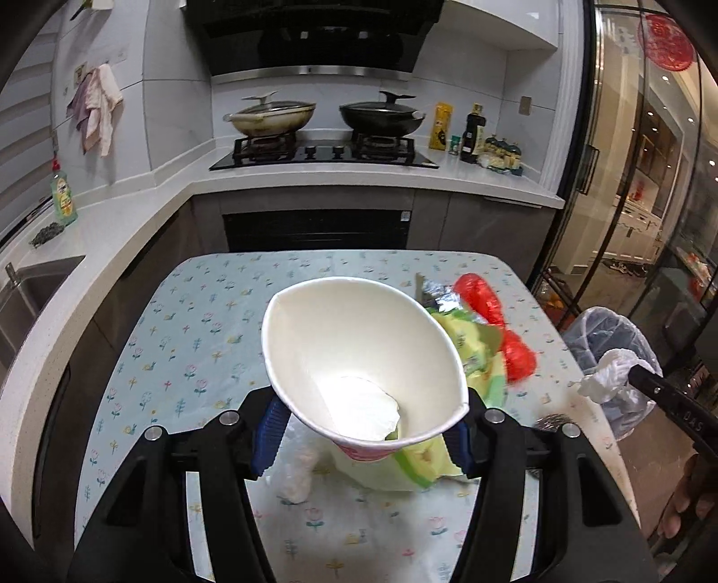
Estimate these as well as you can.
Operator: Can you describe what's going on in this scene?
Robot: A two-fingered black gripper is holding a white paper cup above a table with a light blue, flower-patterned cover, where some crumpled wrappers and a red plastic bag are lying. Behind it is a kitchen counter with two lidded pans on a stove and some bottles beside them. On the right, another black tool holds something white and crumpled by a bin with a plastic liner.
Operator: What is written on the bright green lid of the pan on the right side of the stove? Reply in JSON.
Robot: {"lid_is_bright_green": false, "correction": "The lid of the right-hand pan is dark, not bright green, and no writing can be made out on it."}
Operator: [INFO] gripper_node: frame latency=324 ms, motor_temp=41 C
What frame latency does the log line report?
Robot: The log line reports a frame latency of 324 ms.
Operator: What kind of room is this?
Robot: It is a kitchen, with a stove, a range hood and a sink.
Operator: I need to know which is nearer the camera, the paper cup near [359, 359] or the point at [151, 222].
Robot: the paper cup near [359, 359]
